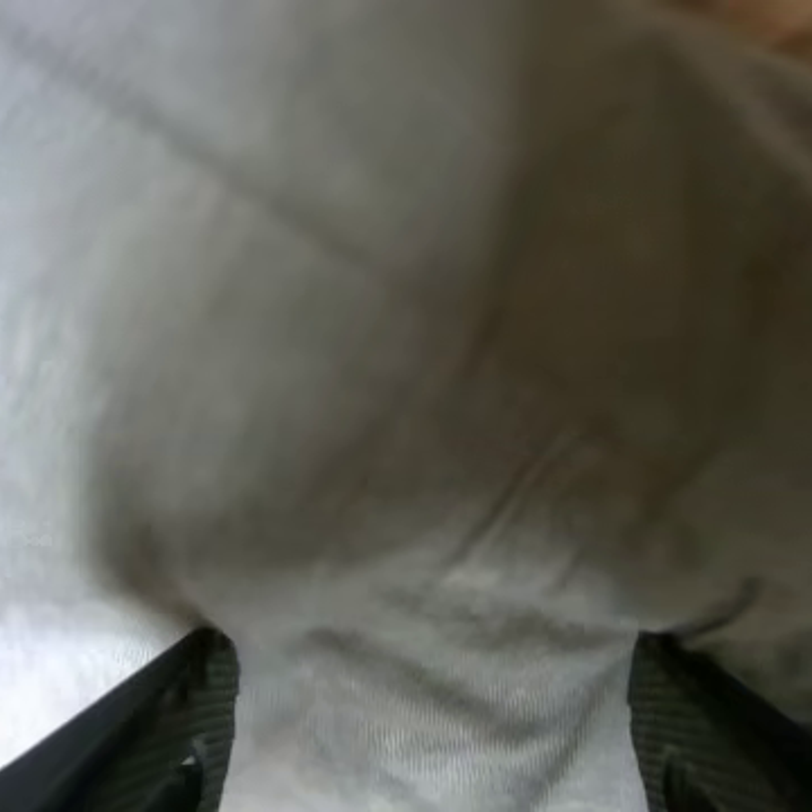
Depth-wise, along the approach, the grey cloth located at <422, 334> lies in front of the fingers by 0.6 cm.
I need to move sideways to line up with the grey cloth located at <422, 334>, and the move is 0.1 cm left.
